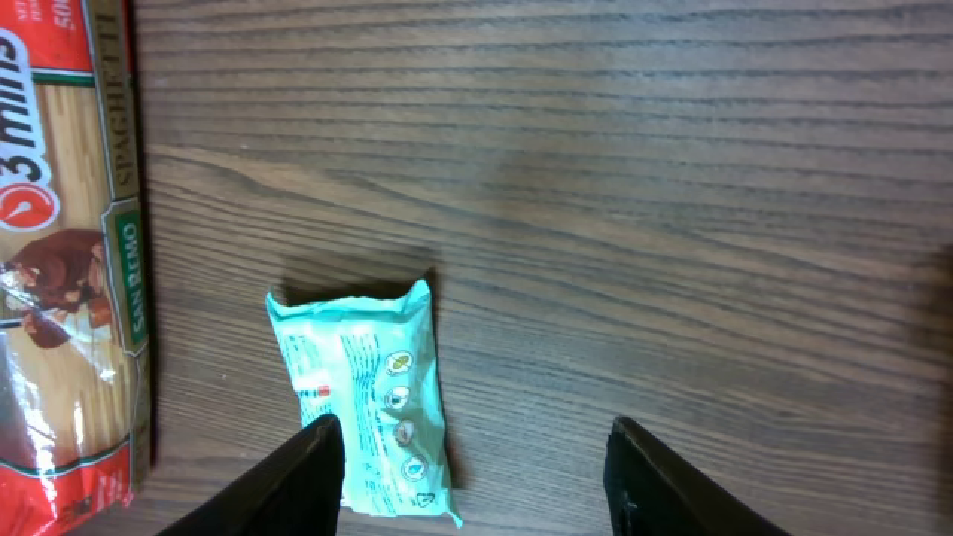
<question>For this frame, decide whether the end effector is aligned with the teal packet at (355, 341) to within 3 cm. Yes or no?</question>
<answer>no</answer>
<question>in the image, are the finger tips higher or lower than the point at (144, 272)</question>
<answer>lower</answer>
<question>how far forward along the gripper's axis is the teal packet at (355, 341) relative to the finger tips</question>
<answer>10.4 cm</answer>
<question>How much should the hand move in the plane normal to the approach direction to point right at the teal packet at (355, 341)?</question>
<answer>5.1 cm left / 4.5 cm down</answer>
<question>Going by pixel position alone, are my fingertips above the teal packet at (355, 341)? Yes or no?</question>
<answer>no</answer>
